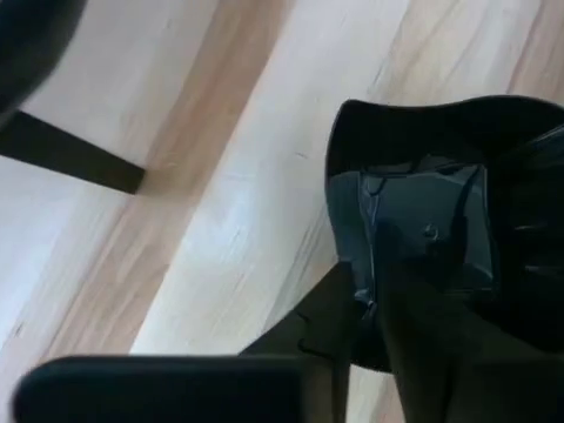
- range to the square plate seen at (x=508, y=200) from gripper tips: 58 millimetres
